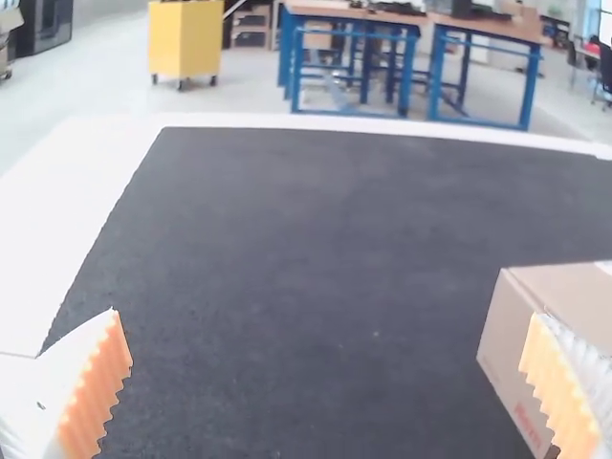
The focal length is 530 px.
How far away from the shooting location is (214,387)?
36.6 cm

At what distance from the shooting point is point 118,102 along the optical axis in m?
4.25

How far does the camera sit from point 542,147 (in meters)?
1.06

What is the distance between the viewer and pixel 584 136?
452.9 centimetres

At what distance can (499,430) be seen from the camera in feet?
1.13

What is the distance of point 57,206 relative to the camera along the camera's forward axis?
61.1 cm

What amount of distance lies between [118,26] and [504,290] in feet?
29.91

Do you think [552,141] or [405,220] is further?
[552,141]

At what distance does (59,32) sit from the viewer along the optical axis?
6.44 m

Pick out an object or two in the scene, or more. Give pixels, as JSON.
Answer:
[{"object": "box", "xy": [535, 306]}]

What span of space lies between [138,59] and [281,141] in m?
6.21

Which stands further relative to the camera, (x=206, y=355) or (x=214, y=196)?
(x=214, y=196)

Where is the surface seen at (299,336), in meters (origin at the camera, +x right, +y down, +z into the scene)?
(-0.025, 0.080, 0.433)

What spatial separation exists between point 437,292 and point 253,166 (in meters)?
0.38

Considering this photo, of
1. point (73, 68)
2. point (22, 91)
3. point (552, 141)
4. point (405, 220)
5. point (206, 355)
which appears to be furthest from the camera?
point (73, 68)

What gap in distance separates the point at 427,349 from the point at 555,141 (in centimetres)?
90.0

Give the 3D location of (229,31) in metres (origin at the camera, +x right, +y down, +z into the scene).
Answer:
(-1.448, -2.990, 6.951)

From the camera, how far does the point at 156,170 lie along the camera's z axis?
738 mm
